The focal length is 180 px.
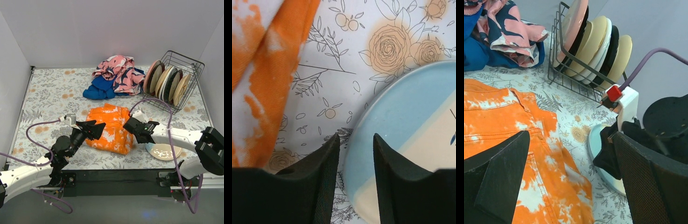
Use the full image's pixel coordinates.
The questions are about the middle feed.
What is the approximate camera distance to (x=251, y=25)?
0.363ft

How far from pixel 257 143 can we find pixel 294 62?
63 millimetres

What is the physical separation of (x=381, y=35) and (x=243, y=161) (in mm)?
142

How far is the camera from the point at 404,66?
16.6cm

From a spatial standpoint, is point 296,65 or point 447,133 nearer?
point 296,65

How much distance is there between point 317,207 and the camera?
0.08m

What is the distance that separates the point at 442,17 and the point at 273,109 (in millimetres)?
165

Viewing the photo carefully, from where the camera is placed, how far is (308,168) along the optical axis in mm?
80

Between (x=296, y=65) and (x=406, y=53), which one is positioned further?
(x=406, y=53)

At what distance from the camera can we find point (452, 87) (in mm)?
178

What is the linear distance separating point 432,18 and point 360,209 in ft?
0.68

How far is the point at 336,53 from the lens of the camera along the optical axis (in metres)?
0.15

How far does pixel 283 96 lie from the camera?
13.6 centimetres

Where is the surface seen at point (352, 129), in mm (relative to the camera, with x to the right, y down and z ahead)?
(8, 16, 175)

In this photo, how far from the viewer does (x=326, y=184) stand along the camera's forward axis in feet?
0.31

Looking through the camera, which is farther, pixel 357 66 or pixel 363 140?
pixel 363 140

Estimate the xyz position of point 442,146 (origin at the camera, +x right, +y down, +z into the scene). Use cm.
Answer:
(11.1, 3.9, 19.9)
